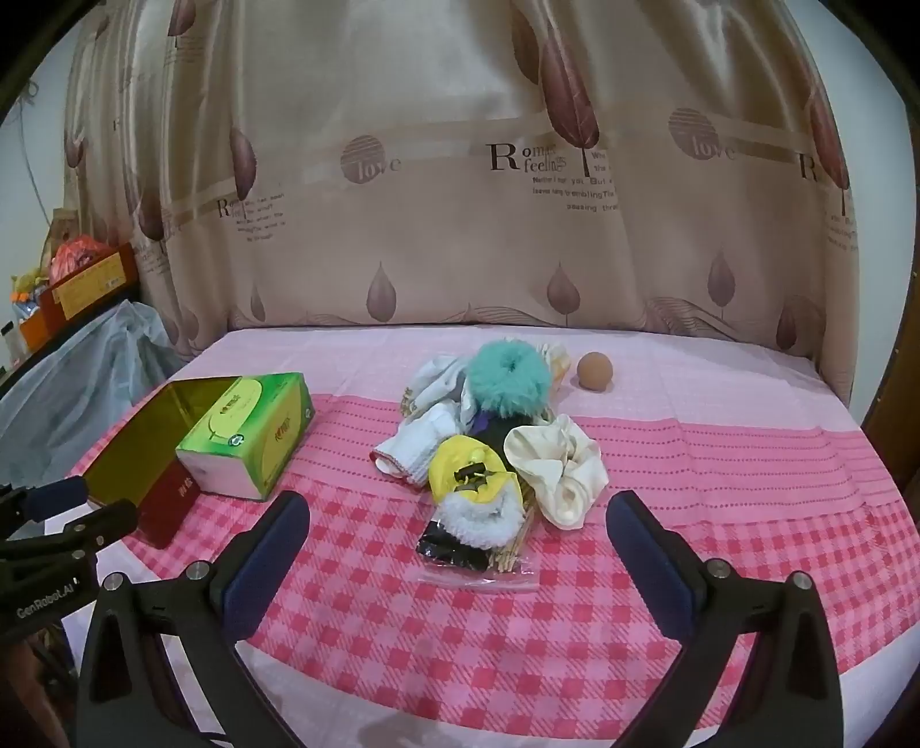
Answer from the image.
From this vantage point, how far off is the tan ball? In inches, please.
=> 14.9 inches
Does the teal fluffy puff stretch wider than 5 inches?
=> no
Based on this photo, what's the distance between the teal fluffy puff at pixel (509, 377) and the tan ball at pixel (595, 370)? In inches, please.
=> 5.5 inches
